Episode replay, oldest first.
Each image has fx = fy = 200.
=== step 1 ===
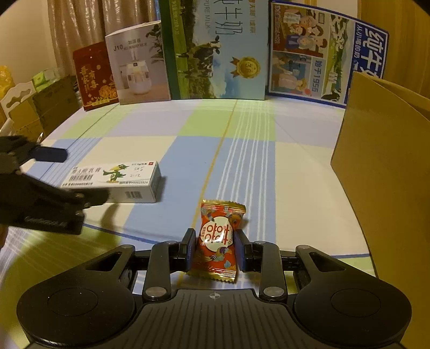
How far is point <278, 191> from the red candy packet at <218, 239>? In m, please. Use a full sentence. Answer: Taking depth into account, point <278, 191> and the red candy packet at <218, 239> are 0.104 meters apart.
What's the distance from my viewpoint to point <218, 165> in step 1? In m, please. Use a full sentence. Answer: In camera coordinates, point <218, 165> in step 1 has a depth of 0.243 meters.
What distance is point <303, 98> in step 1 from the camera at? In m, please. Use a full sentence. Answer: Seen from the camera, point <303, 98> in step 1 lies at a depth of 0.392 meters.
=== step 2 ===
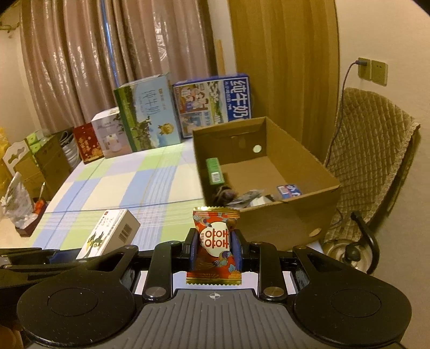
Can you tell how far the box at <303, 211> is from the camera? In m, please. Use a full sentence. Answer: The box at <303, 211> has a depth from the camera of 0.281 meters.
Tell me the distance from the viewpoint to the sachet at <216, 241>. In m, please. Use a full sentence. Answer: The sachet at <216, 241> is at a depth of 0.135 meters.
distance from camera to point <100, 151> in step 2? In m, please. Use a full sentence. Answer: Relative to the camera, point <100, 151> in step 2 sits at a depth of 0.757 meters.
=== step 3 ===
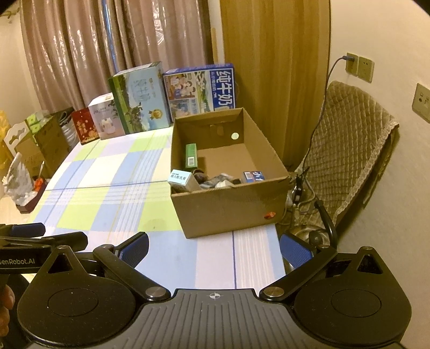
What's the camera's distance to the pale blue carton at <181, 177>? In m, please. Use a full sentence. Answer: From where the picture was taken, the pale blue carton at <181, 177> is about 0.329 meters away.
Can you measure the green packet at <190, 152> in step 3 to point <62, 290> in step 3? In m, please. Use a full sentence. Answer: From the green packet at <190, 152> in step 3 to point <62, 290> in step 3 it is 0.521 meters.
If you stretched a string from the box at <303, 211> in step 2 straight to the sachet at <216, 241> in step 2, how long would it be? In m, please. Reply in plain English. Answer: Straight-line distance, the box at <303, 211> in step 2 to the sachet at <216, 241> in step 2: 0.197 meters.
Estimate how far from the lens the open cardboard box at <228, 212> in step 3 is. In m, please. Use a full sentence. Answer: The range from the camera to the open cardboard box at <228, 212> in step 3 is 0.375 meters.
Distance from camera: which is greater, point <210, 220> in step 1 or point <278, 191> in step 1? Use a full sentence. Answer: Of point <210, 220> in step 1 and point <278, 191> in step 1, the camera is farther from point <278, 191> in step 1.
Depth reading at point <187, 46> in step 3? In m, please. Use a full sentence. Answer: Point <187, 46> in step 3 lies at roughly 1.322 meters from the camera.
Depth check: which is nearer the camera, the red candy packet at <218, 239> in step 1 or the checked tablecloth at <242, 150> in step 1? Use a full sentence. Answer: Of the red candy packet at <218, 239> in step 1 and the checked tablecloth at <242, 150> in step 1, the shallower in depth is the red candy packet.
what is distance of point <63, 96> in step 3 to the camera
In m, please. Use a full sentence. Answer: Relative to the camera, point <63, 96> in step 3 sits at a depth of 1.420 meters.
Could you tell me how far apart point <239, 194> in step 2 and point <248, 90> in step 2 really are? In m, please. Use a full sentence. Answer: Point <239, 194> in step 2 and point <248, 90> in step 2 are 0.407 meters apart.
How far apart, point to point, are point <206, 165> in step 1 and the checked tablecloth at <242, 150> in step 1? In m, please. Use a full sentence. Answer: The 3D distance between point <206, 165> in step 1 and the checked tablecloth at <242, 150> in step 1 comes to 0.054 meters.
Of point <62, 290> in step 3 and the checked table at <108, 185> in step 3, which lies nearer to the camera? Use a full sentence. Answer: Of point <62, 290> in step 3 and the checked table at <108, 185> in step 3, the camera is closer to point <62, 290> in step 3.
